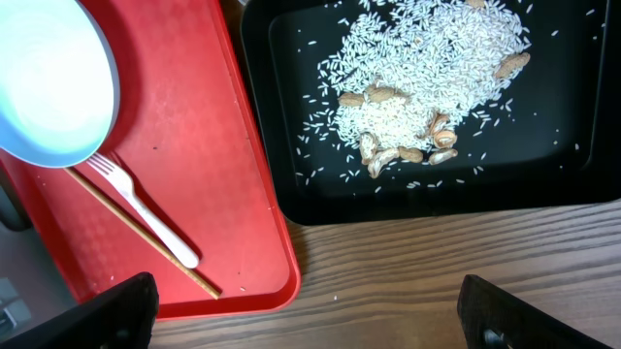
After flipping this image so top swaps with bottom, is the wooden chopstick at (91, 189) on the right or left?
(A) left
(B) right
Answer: A
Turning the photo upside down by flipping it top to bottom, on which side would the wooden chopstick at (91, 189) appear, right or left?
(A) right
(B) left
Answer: B
